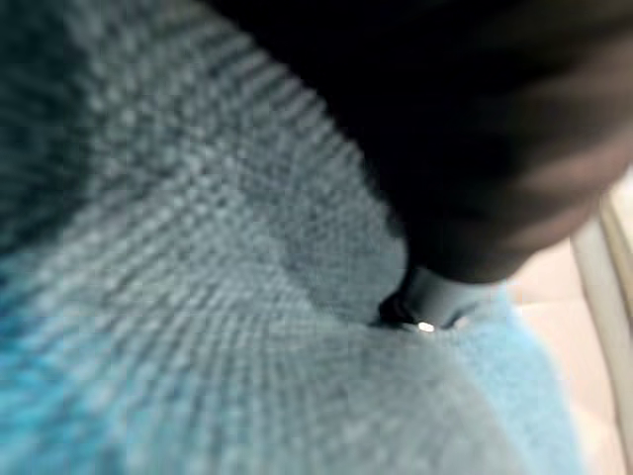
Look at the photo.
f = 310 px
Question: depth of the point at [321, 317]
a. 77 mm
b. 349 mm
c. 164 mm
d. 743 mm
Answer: a.

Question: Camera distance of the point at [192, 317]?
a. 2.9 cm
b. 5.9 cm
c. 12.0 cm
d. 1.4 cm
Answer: b.

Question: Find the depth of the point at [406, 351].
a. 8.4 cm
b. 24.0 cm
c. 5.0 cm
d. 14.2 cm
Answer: a.

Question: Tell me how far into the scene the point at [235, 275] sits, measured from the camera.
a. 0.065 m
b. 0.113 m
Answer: a.

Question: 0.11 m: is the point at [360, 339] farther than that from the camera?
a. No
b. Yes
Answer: a.

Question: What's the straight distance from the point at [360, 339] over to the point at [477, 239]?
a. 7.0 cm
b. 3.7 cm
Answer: b.

